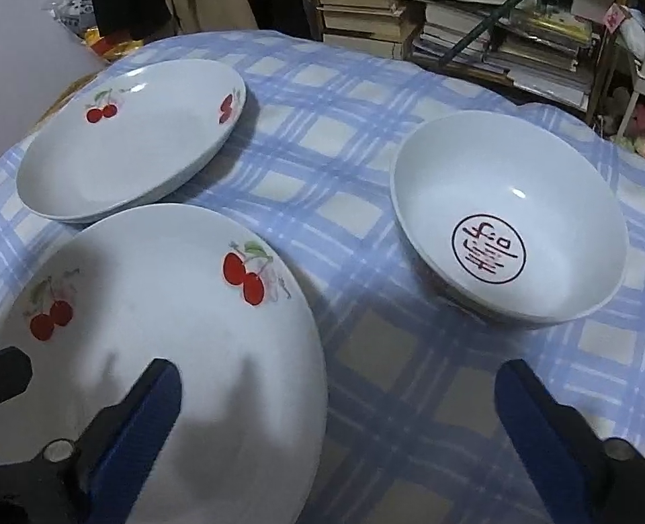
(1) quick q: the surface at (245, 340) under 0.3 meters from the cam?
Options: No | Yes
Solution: Yes
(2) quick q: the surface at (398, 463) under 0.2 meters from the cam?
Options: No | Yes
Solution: Yes
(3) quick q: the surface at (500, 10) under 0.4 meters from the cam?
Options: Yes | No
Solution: No
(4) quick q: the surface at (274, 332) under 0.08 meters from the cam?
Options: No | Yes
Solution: No
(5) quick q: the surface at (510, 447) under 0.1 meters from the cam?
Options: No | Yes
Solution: No
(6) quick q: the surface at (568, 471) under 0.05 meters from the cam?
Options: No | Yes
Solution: No
